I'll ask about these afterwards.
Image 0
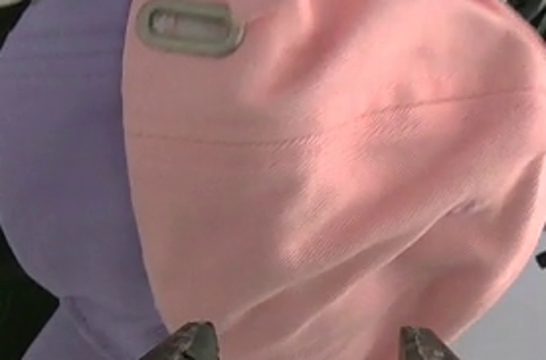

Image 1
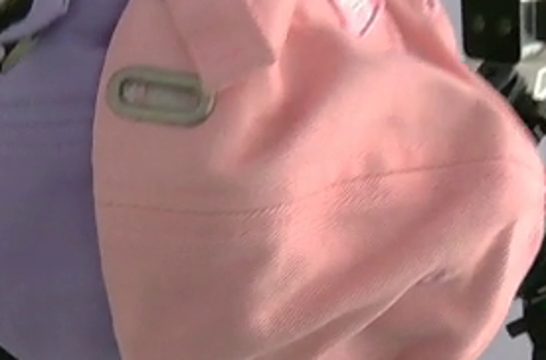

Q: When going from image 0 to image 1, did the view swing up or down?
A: up
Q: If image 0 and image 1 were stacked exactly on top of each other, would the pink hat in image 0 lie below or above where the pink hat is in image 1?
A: above
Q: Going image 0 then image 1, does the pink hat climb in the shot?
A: no
